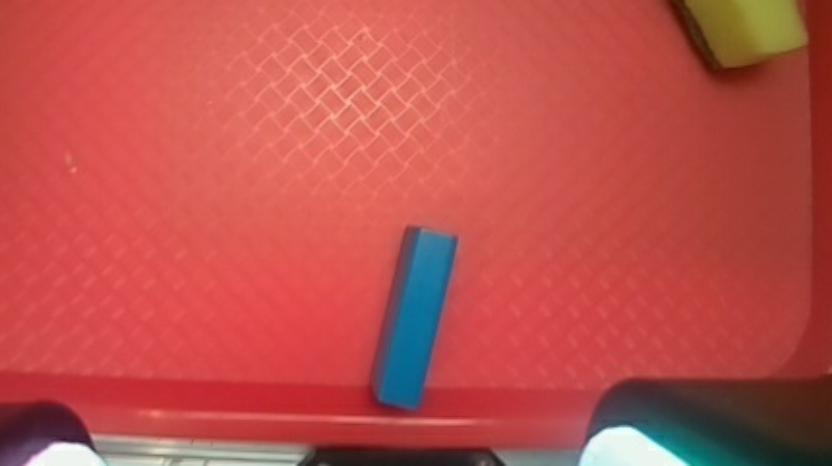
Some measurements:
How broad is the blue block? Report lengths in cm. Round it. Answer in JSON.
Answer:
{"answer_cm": 2}
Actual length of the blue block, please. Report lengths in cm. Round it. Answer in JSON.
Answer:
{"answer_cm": 6}
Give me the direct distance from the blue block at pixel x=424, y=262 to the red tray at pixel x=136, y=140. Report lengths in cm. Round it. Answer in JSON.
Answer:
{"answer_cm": 12}
